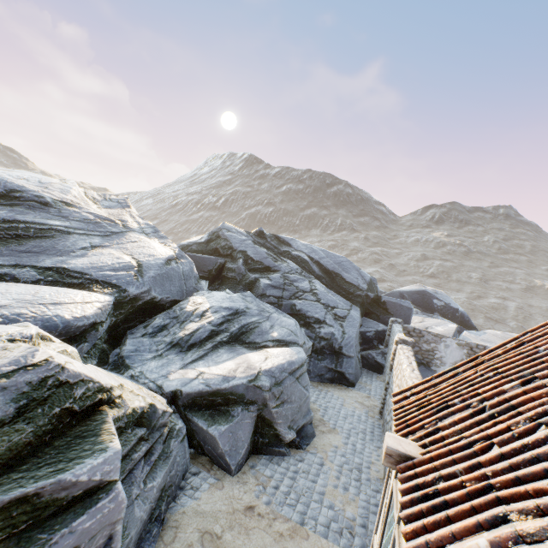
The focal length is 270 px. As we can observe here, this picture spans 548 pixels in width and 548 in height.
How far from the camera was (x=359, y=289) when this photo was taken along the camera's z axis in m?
18.4

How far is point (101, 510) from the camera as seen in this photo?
9.70ft

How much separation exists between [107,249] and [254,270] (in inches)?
322

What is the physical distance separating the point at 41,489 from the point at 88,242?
9685 mm

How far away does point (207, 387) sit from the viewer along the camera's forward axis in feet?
23.2

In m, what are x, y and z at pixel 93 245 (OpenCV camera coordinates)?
(-6.88, -1.09, 10.45)

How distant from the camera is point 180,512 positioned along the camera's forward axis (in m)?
5.38

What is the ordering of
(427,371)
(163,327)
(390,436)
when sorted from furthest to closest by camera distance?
(427,371) > (163,327) > (390,436)

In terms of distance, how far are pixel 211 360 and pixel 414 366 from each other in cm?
605

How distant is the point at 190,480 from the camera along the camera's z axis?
20.2 feet

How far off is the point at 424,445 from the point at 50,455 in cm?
451

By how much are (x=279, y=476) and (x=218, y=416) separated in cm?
210

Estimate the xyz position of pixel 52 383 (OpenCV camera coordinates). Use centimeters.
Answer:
(-276, 136, 342)

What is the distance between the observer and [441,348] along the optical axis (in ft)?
51.0

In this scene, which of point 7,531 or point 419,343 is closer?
point 7,531

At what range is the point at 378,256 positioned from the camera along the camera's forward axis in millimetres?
65812

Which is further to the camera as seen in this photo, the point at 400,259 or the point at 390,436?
the point at 400,259

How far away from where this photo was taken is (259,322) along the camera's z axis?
35.9 ft

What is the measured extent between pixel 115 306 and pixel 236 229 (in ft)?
38.6

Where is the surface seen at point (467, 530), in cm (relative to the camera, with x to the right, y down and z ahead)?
(155, 205, 219)

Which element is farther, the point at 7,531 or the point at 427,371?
the point at 427,371

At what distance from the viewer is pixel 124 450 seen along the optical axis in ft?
14.6

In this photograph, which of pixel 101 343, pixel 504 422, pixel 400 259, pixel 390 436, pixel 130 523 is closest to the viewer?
pixel 504 422
